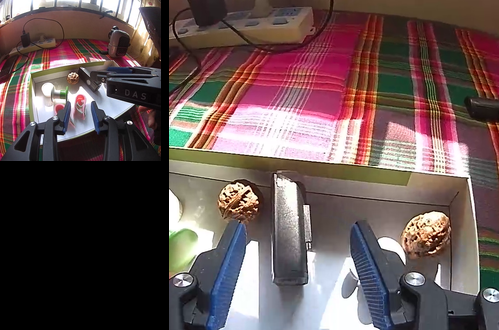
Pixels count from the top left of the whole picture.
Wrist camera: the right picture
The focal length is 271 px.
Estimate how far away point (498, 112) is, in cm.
20.1
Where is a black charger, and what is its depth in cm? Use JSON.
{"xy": [206, 3], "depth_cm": 33.0}
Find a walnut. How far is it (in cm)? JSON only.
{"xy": [240, 202], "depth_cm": 16.2}
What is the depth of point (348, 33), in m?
0.328
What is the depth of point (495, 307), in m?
0.057
